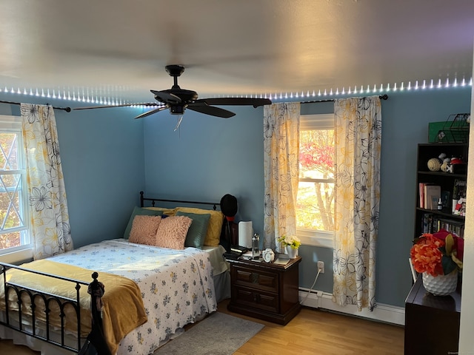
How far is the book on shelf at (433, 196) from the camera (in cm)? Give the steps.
Endpoints: (432, 185), (432, 210)
Real span ≈ 20.8 cm
Span in the image = 210 - 185 = 25 px
Focal length ≈ 380 px
Distance = focal length * real span / span in the image = 380 * 20.8 / 25 = 316.2 cm
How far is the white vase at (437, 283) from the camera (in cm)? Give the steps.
Endpoints: (422, 283), (457, 283)
Real span ≈ 17.7 cm
Span in the image = 457 - 422 = 35 px
Distance = focal length * real span / span in the image = 380 * 17.7 / 35 = 192.2 cm
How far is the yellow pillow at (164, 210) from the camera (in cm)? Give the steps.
Endpoints: (143, 207), (176, 209)
Real span ≈ 39.9 cm
Span in the image = sqrt((176 - 143)^2 + (209 - 207)^2) = 33 px
Distance = focal length * real span / span in the image = 380 * 39.9 / 33 = 459.5 cm
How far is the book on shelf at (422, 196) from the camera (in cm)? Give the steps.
Endpoints: (421, 182), (421, 208)
Real span ≈ 21.5 cm
Span in the image = 208 - 182 = 26 px
Distance = focal length * real span / span in the image = 380 * 21.5 / 26 = 314.2 cm
